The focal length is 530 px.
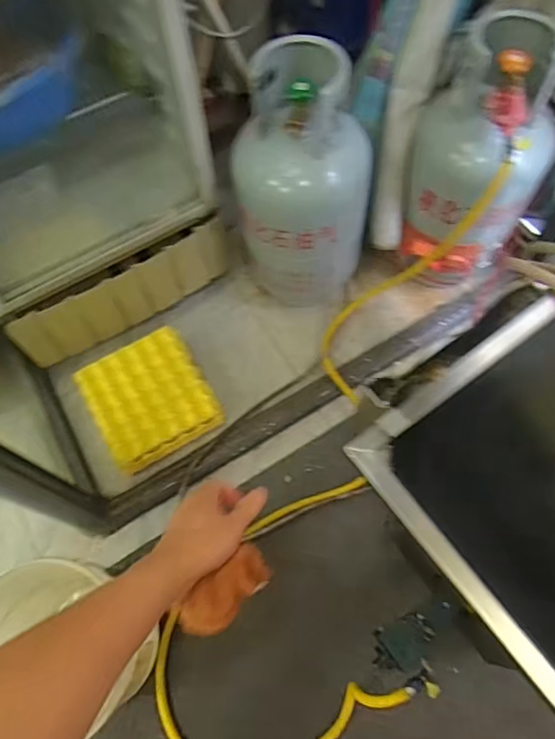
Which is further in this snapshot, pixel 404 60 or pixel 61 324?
pixel 61 324

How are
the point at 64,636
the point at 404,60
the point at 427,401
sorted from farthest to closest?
the point at 404,60, the point at 427,401, the point at 64,636

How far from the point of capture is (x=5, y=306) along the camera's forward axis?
118.9cm

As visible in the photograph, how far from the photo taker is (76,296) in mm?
1274

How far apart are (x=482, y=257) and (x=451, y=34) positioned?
52.5 cm

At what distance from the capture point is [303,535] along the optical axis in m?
1.283

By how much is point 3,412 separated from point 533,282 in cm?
134.5

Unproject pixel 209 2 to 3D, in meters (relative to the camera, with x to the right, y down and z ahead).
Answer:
(-0.180, -0.970, 1.388)

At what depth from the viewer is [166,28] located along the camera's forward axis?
0.917m

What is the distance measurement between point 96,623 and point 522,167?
47.92 inches

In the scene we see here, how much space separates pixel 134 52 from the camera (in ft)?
3.602

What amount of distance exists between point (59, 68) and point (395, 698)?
1.384 m

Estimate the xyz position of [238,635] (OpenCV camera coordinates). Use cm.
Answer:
(-8.9, 61.5, 121.4)

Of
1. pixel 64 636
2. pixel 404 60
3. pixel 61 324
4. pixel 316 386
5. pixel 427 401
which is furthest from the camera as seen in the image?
pixel 316 386

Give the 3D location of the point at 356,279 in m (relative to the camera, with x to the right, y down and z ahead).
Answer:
(0.247, -0.283, 1.643)

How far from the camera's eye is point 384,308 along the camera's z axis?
1558 millimetres

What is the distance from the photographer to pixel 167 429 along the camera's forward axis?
132.1cm

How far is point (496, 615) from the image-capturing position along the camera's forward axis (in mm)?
525

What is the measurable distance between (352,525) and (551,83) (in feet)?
3.423

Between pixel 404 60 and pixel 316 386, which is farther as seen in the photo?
pixel 316 386

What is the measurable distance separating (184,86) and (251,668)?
1.247 metres

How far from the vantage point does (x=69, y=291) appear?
4.115 ft
